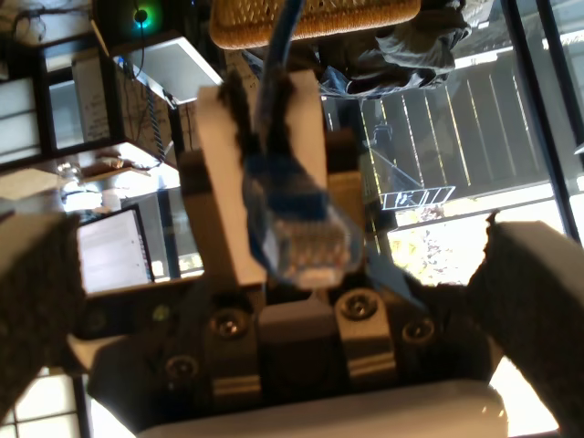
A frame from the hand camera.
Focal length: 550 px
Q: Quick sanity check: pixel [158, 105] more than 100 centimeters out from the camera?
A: yes
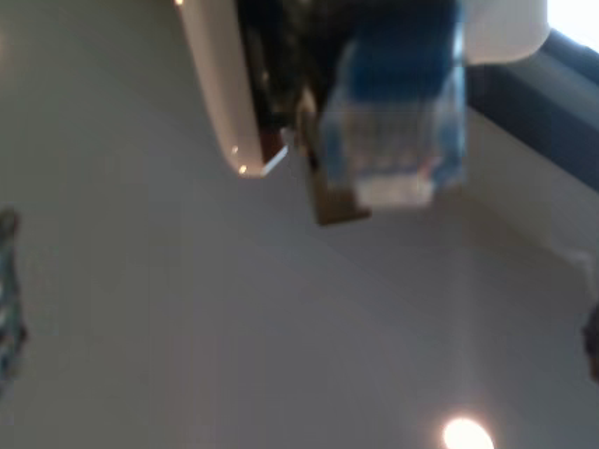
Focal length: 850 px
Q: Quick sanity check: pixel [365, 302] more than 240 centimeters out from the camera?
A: no
